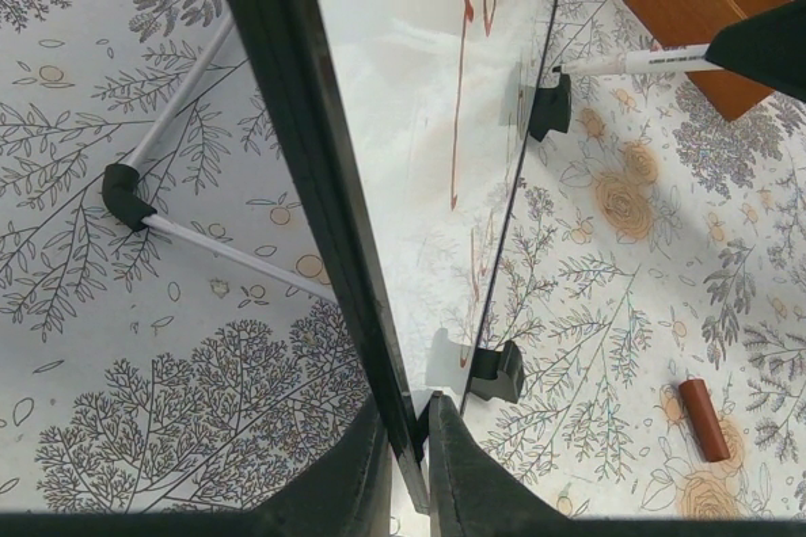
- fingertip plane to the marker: 17 cm.
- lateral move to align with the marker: 11 cm right.
